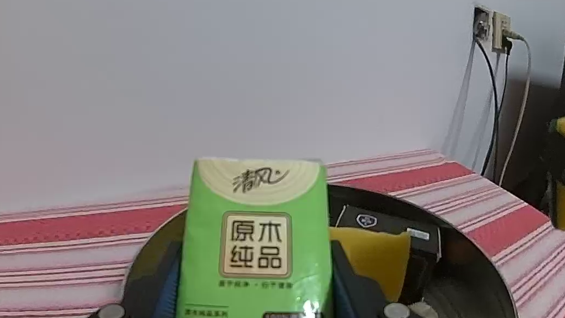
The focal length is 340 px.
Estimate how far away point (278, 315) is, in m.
0.101
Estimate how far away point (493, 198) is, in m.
0.432
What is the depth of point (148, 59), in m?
0.347
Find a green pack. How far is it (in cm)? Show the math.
Pixel: (256, 248)
Endpoints: (182, 254), (330, 257)
Span in the image = √((330 - 182)² + (257 - 254)²) = 148 px
Physical span ≈ 5.2 cm
Distance from the camera = focal length · physical span / span in the image = 340 · 5.2 / 148 = 11.9 cm
